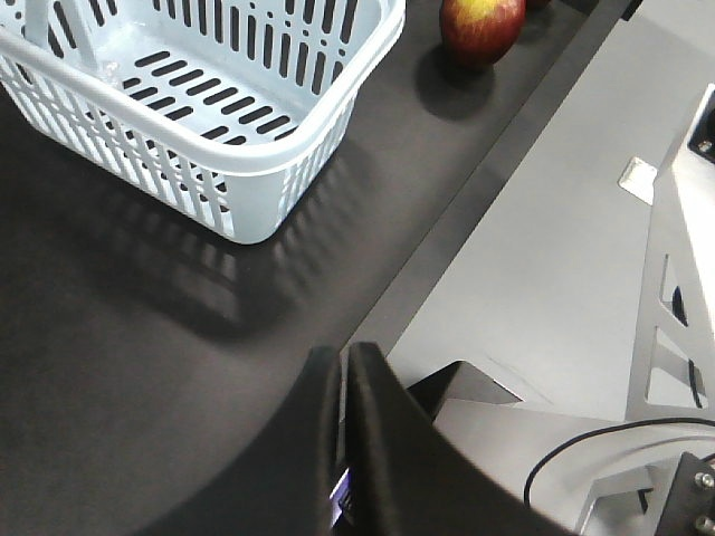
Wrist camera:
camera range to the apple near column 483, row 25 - 0.48 m.
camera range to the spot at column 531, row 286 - 1.27 m.
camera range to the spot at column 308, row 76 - 0.46 m.
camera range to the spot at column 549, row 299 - 1.25 m.
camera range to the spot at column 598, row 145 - 1.48 m.
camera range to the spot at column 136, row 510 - 0.32 m.
